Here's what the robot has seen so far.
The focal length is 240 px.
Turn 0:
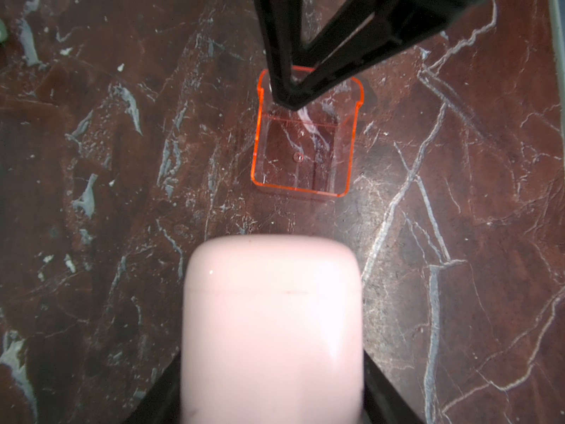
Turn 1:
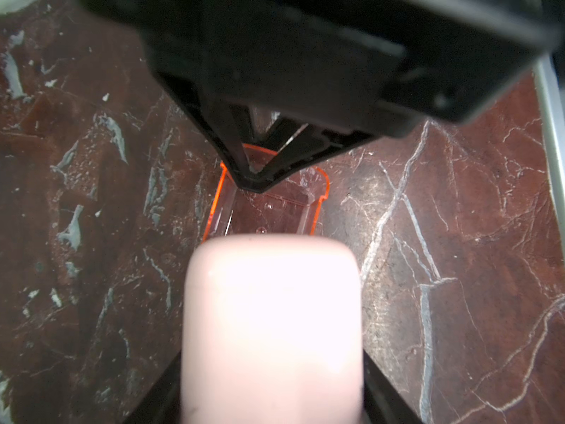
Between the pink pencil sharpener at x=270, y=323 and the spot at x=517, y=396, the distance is 0.171 m.
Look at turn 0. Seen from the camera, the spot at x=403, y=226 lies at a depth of 0.152 m.
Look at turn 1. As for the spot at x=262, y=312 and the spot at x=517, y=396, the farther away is the spot at x=517, y=396.
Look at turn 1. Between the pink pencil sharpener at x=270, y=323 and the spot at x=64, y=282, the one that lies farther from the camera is the spot at x=64, y=282.
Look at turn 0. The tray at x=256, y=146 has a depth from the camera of 0.151 m.
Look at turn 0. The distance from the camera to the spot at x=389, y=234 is 0.151 m.
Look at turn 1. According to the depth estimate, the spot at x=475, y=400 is 0.141 m from the camera.
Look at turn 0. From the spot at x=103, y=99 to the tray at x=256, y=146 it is 0.108 m.
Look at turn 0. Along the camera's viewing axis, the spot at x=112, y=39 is 0.157 m out.
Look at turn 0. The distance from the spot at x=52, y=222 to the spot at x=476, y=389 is 0.269 m.
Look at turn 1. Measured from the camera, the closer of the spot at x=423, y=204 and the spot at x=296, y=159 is the spot at x=296, y=159.
